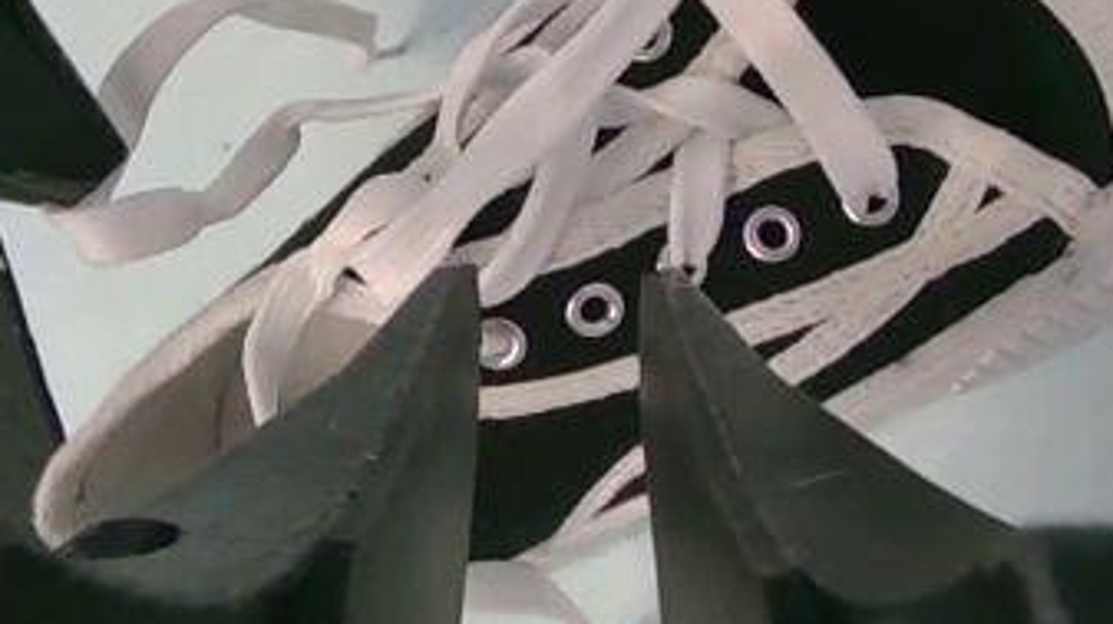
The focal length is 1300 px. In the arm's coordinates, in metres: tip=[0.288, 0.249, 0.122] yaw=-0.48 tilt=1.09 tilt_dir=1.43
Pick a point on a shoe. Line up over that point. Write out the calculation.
Shoe: pixel (966, 54)
Spot straight below the gripper: (762, 287)
Gap right in the picture ≈ 0.029 m
Gap up in the picture ≈ 0.034 m
Picture right, in the arm's axes = (cos(yaw), sin(yaw)) = (cos(-0.48), sin(-0.48)) = (0.887, -0.462)
Picture up, in the arm's axes = (-sin(yaw), cos(yaw)) = (0.462, 0.887)
Move = gap right * picture right + gap up * picture up = 0.029 * (0.887, -0.462) + 0.034 * (0.462, 0.887) = (0.041, 0.017) m
Goal = tip + move = (0.288, 0.249) + (0.041, 0.017) = (0.329, 0.266) m
Distance to move = sqrt(0.041^2 + 0.017^2) = 0.044 m
Lined up before the move (within 0.02 m)? 0.044 >= 0.02, so no
